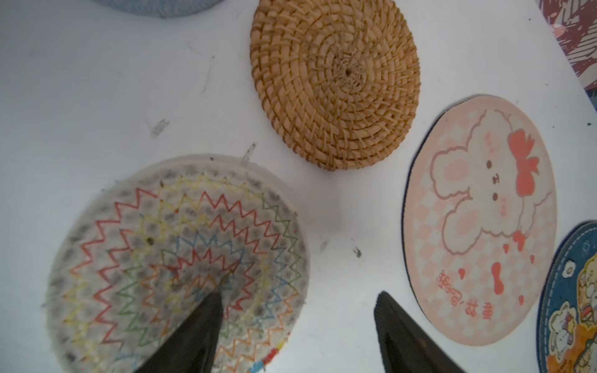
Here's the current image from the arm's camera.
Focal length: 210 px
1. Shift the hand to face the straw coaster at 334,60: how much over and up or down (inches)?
Right 0.8 inches; up 3.6 inches.
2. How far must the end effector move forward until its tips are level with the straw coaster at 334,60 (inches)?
2.8 inches.
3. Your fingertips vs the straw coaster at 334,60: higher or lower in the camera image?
Lower.
